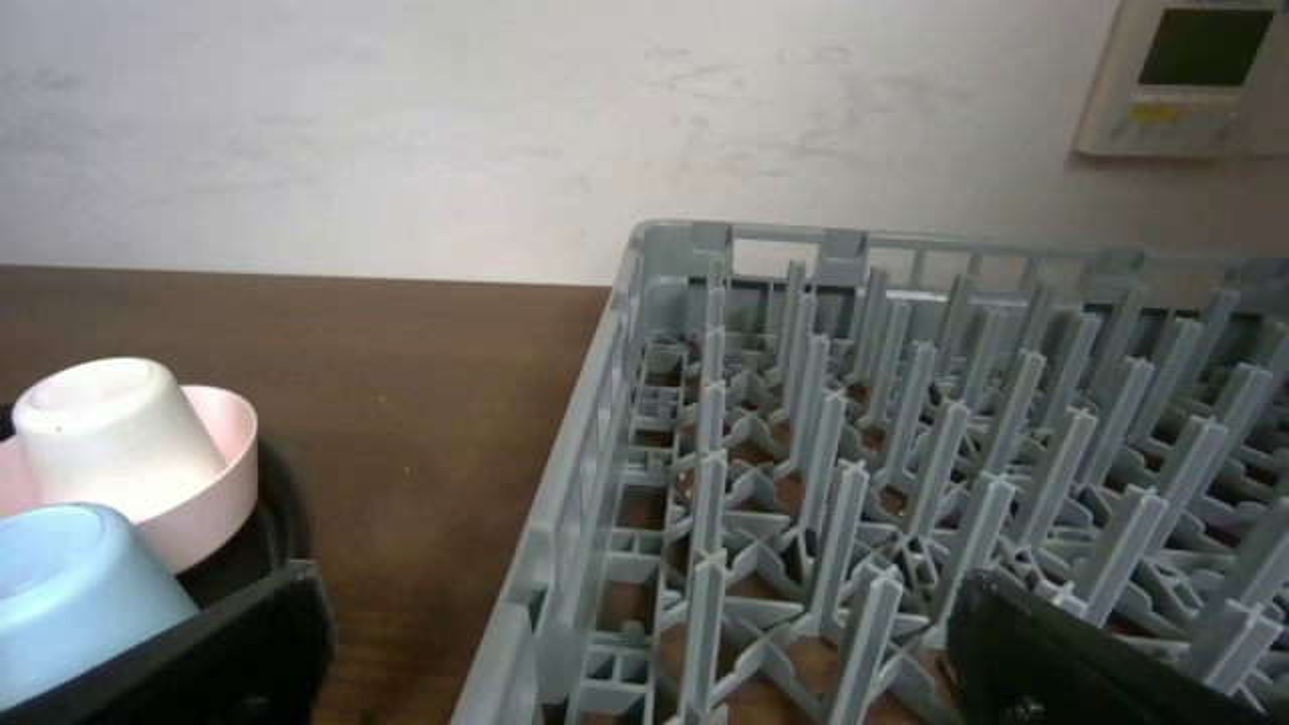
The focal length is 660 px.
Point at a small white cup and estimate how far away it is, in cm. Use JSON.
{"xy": [117, 444], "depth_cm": 27.7}
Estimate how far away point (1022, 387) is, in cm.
33.8
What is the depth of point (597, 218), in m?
0.593
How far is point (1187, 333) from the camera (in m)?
0.388
